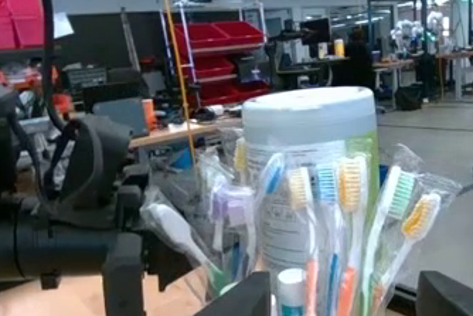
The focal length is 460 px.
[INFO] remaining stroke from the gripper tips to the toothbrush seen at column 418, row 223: 137 mm
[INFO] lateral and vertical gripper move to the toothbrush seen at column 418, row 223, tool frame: right by 54 mm, down by 39 mm
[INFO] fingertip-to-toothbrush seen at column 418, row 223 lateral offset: right by 54 mm
